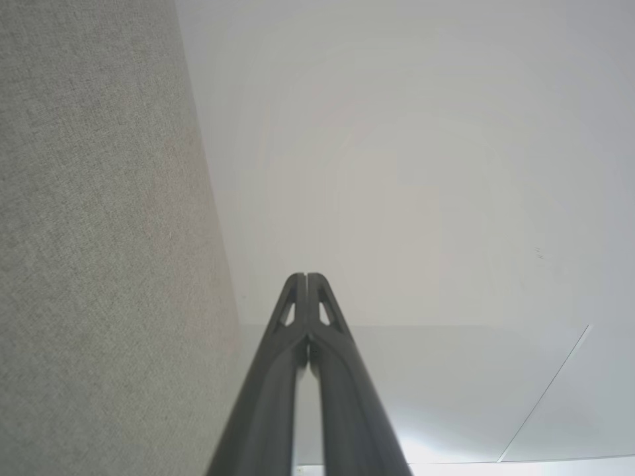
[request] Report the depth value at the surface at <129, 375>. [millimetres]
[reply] 219 mm
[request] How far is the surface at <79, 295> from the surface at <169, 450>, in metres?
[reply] 0.183 m
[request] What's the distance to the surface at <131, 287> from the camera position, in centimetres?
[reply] 21.8 cm
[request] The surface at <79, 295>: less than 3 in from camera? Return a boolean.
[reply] false
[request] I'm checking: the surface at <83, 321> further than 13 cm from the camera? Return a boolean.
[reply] true
